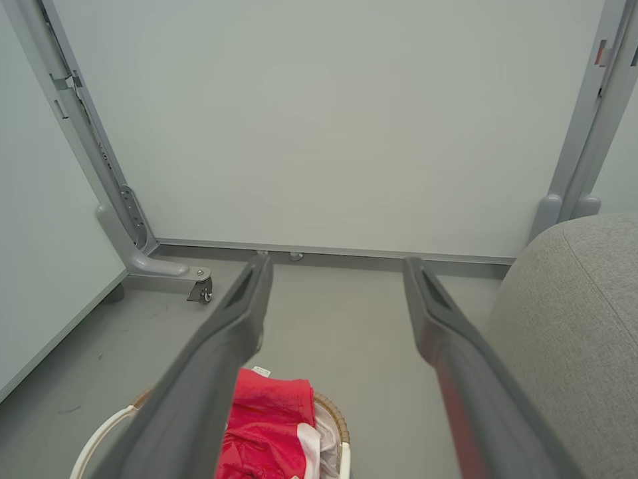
I want to know how far the clothing @ column 270, row 425 is from the camera.
Answer: Approx. 40.1 cm.
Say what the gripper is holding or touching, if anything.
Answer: Nothing visible between the fingers
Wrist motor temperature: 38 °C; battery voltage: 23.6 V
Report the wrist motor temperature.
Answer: The wrist motor temperature is 38 °C.
So how far is the surface at column 594, row 82 from the clothing @ column 270, row 425?
Answer: Approx. 70.5 cm.
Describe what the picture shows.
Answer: Two dark gripper fingers reach over a grey floor with a basket of red and white fabric below, a grey upholstered piece on the right, and white wheeled panels behind.
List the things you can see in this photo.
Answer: Basket, red and white fabric, white panels, caster wheel, grey upholstered seat, gripper fingers
